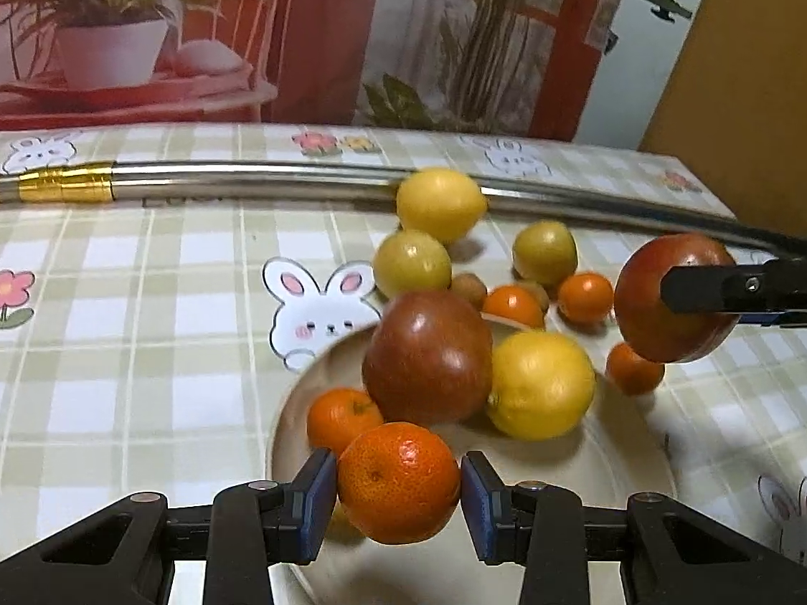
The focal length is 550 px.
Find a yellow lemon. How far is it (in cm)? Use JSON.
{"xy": [543, 384], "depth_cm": 23.5}
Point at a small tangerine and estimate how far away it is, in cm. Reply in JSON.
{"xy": [342, 416], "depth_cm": 22.6}
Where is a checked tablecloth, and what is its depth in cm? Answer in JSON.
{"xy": [48, 366], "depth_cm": 24.6}
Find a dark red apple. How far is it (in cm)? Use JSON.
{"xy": [428, 355], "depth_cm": 22.3}
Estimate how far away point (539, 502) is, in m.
0.098
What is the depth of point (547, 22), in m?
0.693
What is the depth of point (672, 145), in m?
0.709
